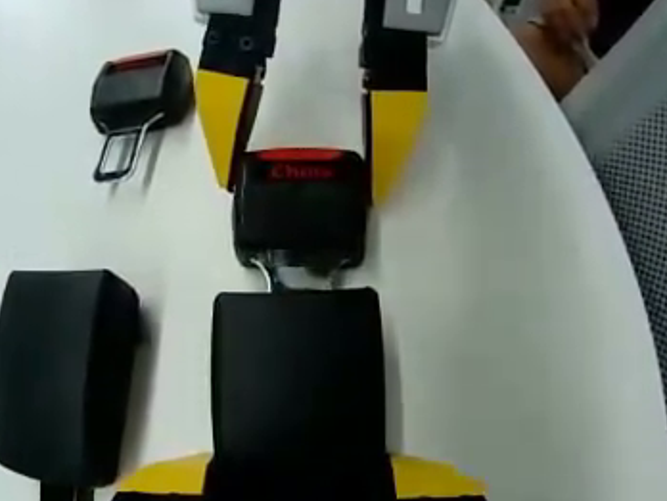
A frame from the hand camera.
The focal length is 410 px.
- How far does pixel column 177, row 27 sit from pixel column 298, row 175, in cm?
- 19.1 centimeters
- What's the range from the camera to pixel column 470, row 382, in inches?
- 5.6 inches
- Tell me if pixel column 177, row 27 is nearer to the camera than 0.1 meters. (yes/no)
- No
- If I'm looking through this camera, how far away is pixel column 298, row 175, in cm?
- 14.9 centimeters
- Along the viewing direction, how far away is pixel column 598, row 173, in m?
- 0.215 meters
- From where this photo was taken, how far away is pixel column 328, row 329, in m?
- 0.109 meters
